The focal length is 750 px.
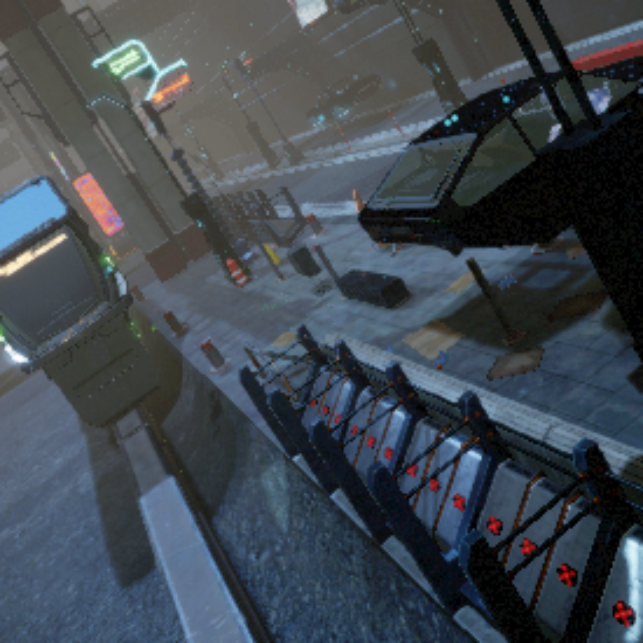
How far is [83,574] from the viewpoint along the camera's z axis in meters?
11.9

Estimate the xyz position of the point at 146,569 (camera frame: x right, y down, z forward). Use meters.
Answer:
(-2.62, 3.58, 11.02)

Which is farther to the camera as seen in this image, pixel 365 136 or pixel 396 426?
pixel 365 136

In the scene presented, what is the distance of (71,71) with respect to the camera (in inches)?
886

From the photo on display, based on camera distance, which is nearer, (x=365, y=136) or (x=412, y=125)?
(x=412, y=125)

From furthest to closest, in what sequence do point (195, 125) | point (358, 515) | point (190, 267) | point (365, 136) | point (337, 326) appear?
point (195, 125)
point (365, 136)
point (190, 267)
point (337, 326)
point (358, 515)

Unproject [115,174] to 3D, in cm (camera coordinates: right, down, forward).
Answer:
(-671, -479, 2321)

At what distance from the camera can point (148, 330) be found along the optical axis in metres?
21.3

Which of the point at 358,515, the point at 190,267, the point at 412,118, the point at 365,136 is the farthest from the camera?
the point at 365,136

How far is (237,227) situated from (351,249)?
27.5 ft

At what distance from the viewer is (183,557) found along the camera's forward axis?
918 centimetres

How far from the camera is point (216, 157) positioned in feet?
212

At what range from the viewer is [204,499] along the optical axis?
11.8m

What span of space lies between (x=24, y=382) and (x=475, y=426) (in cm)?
2723

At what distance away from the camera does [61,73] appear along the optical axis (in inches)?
890

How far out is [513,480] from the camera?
5449mm

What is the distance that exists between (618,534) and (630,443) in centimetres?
199

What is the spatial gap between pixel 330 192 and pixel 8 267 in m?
11.0

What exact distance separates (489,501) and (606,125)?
2.70 metres

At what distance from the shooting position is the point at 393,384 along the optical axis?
6611 mm

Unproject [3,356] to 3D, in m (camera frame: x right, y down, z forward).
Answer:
(-17.51, 1.85, 39.43)

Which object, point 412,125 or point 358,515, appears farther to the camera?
point 412,125

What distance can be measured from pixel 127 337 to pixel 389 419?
928 centimetres
